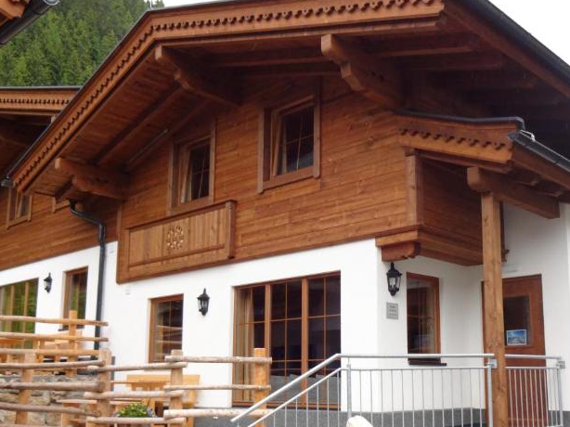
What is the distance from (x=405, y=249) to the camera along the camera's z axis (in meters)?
8.45

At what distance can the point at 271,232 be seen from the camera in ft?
33.5

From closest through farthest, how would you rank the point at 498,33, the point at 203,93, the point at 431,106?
1. the point at 498,33
2. the point at 431,106
3. the point at 203,93

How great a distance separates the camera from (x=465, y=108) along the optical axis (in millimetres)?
10013

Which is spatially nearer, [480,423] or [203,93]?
[480,423]

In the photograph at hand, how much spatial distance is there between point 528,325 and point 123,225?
24.2 ft

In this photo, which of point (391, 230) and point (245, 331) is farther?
point (245, 331)

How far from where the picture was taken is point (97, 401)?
27.5 ft

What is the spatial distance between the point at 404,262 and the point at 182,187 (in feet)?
15.4

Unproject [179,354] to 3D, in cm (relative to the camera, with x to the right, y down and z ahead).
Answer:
(-112, 151, 781)

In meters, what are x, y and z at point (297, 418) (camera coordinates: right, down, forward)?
(0.16, 2.56, 8.98)

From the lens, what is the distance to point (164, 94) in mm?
11794

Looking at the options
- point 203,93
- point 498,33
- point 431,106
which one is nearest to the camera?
point 498,33

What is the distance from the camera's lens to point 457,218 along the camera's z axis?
29.9 feet

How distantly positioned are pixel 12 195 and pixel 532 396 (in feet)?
43.4

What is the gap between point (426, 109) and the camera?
910 cm

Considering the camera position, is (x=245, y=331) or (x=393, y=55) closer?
(x=393, y=55)

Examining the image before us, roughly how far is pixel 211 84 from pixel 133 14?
53.8 meters

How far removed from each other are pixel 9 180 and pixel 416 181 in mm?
8958

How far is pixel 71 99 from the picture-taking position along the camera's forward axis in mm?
13340

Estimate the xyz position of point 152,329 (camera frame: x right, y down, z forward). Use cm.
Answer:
(-219, 192, 1217)

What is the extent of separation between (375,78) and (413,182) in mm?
1333

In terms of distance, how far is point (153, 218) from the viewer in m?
12.5
